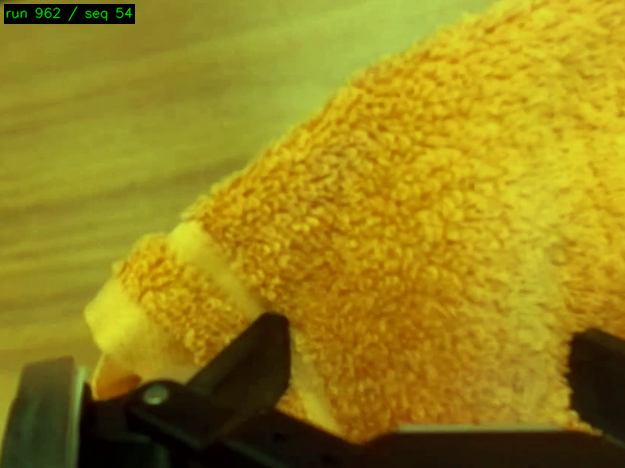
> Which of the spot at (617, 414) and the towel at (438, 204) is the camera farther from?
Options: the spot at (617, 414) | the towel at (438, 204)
the towel at (438, 204)
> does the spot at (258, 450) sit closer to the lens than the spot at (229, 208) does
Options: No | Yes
Yes
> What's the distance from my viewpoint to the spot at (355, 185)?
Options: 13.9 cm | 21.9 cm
13.9 cm
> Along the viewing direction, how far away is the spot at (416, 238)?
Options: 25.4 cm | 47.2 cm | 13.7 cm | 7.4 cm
13.7 cm
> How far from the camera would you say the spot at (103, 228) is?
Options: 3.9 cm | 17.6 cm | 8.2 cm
17.6 cm
